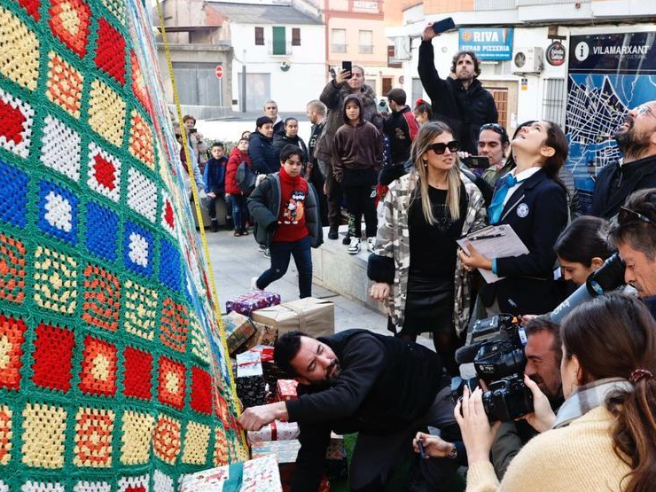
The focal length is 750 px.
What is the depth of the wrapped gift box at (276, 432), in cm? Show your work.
Opposite edges: (247, 434), (299, 429)
Physical size ≈ 27.1 cm
Size in pixels = sqrt((299 - 247)^2 + (434 - 429)^2) = 52 px
Distance = focal length * physical size / size in pixels = 750 * 27.1 / 52 = 390.9 cm
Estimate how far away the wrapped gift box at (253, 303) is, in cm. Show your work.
Opposite edges: (225, 313), (278, 293)
Physical size ≈ 38.5 cm
Size in pixels = sqrt((278 - 225)^2 + (313 - 293)^2) = 57 px
Distance = focal length * physical size / size in pixels = 750 * 38.5 / 57 = 506.6 cm
